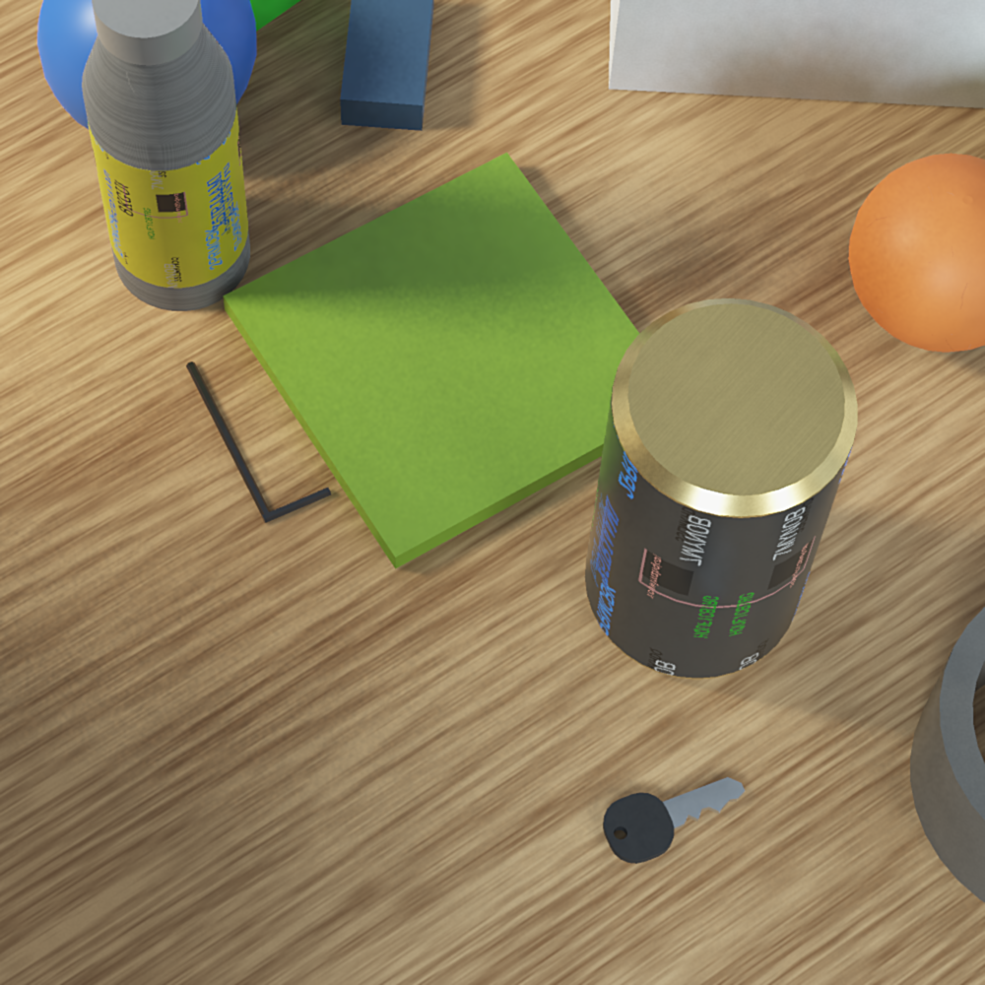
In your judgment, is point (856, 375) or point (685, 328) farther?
point (856, 375)

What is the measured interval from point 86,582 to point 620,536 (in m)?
0.17

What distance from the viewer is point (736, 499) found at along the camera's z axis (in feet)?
2.25

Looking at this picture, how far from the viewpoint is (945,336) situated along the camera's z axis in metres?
0.81

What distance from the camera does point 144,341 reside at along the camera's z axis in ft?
2.75

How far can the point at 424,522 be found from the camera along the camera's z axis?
31.70 inches

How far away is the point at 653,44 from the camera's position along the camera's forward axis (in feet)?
2.83

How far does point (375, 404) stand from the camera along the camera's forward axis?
82.3 centimetres

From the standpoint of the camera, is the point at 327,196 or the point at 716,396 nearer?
the point at 716,396

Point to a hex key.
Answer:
(240, 460)

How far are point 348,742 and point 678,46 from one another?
0.26 m

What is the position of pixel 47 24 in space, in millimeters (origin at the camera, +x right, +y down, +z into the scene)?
(-140, -148, 829)

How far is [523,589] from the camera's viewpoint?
0.81 meters

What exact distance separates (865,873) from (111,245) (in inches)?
12.06

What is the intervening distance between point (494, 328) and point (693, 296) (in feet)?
0.22

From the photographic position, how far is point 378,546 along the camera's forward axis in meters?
0.81

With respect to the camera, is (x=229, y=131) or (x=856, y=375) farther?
(x=856, y=375)

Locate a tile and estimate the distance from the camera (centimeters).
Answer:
(442, 356), 83.1 centimeters

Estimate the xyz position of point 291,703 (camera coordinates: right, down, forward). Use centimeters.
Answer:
(-6.0, 6.3, 78.7)
